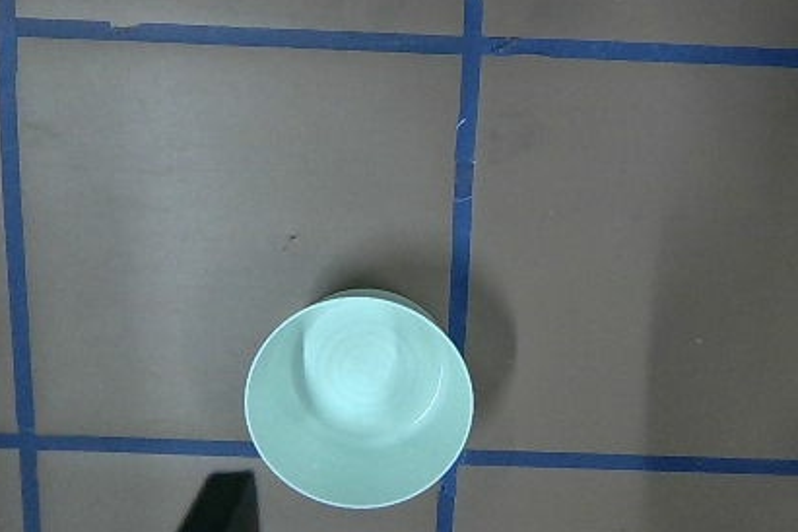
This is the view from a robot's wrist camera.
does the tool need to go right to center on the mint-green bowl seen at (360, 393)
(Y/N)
N
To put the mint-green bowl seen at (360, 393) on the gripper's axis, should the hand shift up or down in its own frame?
To aim directly at the mint-green bowl seen at (360, 393), the end effector must shift, in its own frame, down.
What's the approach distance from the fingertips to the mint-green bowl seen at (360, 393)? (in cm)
Projected onto the approach axis, the distance from the fingertips to the mint-green bowl seen at (360, 393) comes to 35.0 centimeters.
